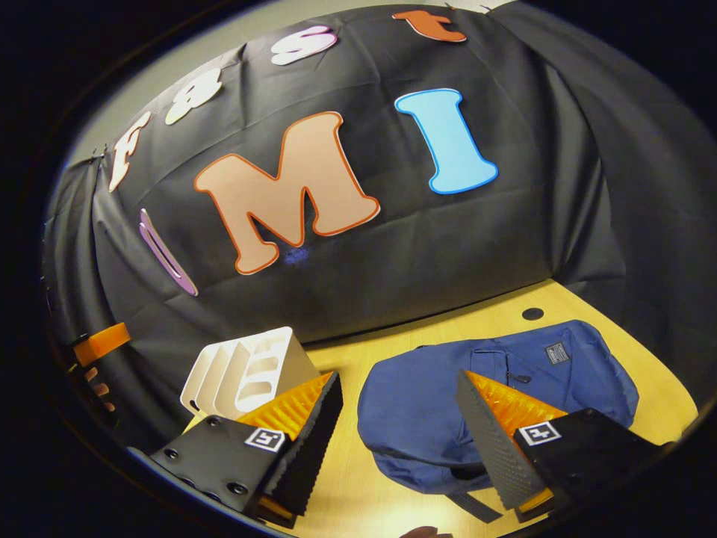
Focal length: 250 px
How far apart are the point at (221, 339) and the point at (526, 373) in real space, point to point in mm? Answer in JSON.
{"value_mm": 769}
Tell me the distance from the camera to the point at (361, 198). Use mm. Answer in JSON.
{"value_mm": 485}
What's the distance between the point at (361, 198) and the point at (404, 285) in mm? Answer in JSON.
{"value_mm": 244}
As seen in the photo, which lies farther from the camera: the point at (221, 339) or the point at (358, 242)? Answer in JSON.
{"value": "point at (221, 339)"}
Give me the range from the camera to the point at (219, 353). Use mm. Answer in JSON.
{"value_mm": 576}
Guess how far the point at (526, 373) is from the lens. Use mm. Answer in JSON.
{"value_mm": 244}
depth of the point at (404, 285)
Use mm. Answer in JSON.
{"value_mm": 551}
